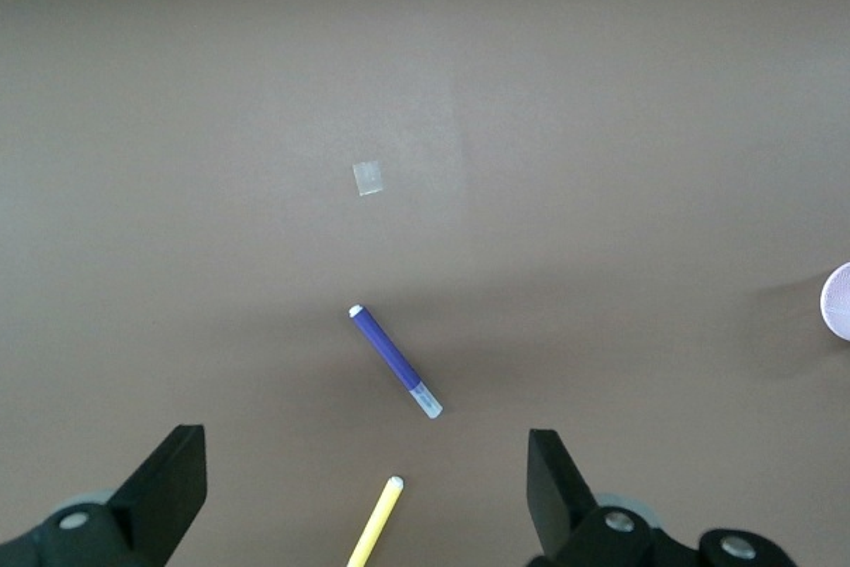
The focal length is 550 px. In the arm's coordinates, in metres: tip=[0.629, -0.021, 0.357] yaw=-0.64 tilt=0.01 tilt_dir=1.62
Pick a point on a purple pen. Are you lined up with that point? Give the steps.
Purple pen: pixel (360, 313)
Where the gripper would land: (396, 270)
Offset right in the image ≈ -0.036 m
Offset up in the image ≈ -0.040 m
Image right, in the arm's axes = (cos(yaw), sin(yaw)) = (cos(-0.64), sin(-0.64)) = (0.802, -0.597)
Image up, in the arm's axes = (-sin(yaw), cos(yaw)) = (0.597, 0.802)
Move = offset right × image right + offset up × image up = -0.036 × (0.802, -0.597) + (-0.040) × (0.597, 0.802) = (-0.053, -0.011) m
Target = tip + move = (0.629, -0.021) + (-0.053, -0.011) = (0.576, -0.032) m
Distance to move = √((-0.053)² + (-0.011)²) = 0.054 m
Lined up (within 0.02 m)? 0.054 ≥ 0.02, so no
